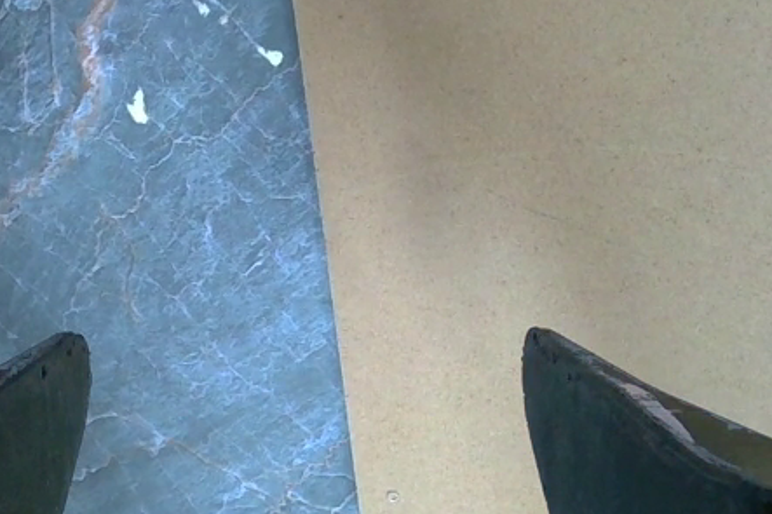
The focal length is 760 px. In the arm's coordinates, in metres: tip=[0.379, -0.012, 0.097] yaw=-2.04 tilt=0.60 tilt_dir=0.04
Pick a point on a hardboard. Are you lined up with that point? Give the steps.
Hardboard: pixel (666, 40)
Spot straight below the gripper: (393, 219)
Gap right in the picture ~ 0.067 m
Gap up in the picture ~ 0.054 m
Picture right, in the arm's axes = (cos(yaw), sin(yaw)) = (cos(-2.04), sin(-2.04)) = (-0.452, -0.892)
Picture up, in the arm's axes = (-sin(yaw), cos(yaw)) = (0.892, -0.452)
Move = gap right * picture right + gap up * picture up = 0.067 * (-0.452, -0.892) + 0.054 * (0.892, -0.452) = (0.018, -0.084) m
Target = tip + move = (0.379, -0.012) + (0.018, -0.084) = (0.397, -0.096) m
Distance to move = sqrt(0.018**2 + (-0.084)**2) = 0.086 m
Lined up (within 0.02 m)? 0.086 >= 0.02, so no
